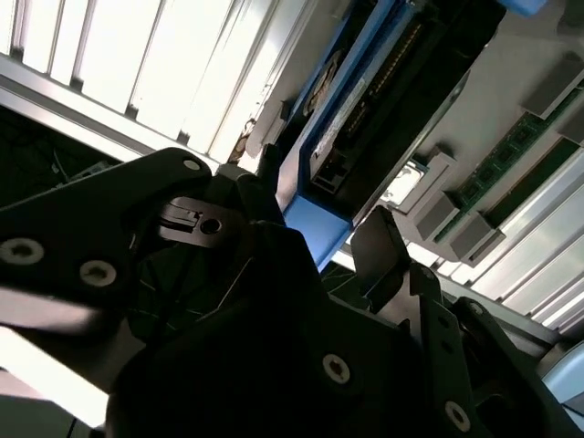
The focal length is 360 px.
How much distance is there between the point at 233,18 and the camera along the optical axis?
0.740ft

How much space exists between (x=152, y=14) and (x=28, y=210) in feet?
0.677

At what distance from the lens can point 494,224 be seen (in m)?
0.276

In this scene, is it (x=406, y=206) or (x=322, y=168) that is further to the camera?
(x=406, y=206)

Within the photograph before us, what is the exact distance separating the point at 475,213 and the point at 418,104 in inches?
8.52

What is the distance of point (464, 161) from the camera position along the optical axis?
0.859 ft

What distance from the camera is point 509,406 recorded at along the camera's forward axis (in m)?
0.090

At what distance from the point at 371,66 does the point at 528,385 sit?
0.096 meters

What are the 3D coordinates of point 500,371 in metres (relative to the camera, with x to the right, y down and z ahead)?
(0.057, 0.042, 0.096)

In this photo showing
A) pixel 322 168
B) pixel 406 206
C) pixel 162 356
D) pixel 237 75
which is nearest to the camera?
pixel 162 356

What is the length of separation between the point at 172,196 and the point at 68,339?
0.136 ft

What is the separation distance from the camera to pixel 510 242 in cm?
30.8

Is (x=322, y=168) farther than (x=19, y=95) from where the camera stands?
No

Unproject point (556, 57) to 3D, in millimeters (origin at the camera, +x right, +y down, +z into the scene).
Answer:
(168, -101, 226)

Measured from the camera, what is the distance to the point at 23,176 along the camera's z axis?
120.3 centimetres

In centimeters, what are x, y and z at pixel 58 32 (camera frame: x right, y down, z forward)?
(-15.1, -12.0, 23.2)

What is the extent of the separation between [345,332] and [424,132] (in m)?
0.063

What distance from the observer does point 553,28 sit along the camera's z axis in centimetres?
21.8

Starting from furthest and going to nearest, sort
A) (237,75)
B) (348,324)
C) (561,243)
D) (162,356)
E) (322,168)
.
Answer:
(561,243) > (237,75) > (322,168) > (348,324) > (162,356)

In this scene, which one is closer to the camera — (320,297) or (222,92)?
(320,297)

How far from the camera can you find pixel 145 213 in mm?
85

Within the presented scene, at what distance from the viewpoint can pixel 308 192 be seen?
113 mm

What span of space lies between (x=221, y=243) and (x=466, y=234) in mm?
242
